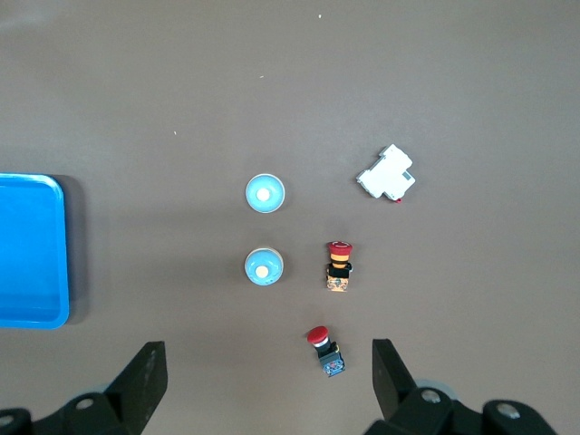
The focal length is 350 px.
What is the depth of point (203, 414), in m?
0.64
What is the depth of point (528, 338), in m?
0.59
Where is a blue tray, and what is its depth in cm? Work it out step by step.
Pixel: (33, 237)
Edge pixels: (34, 175), (34, 327)
Size in pixels = 327 - 175 = 152 px
Real size: about 26.2 cm
Depth = focal length * real size / size in pixels = 350 * 26.2 / 152 = 60.3 cm
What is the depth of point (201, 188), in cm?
58.2
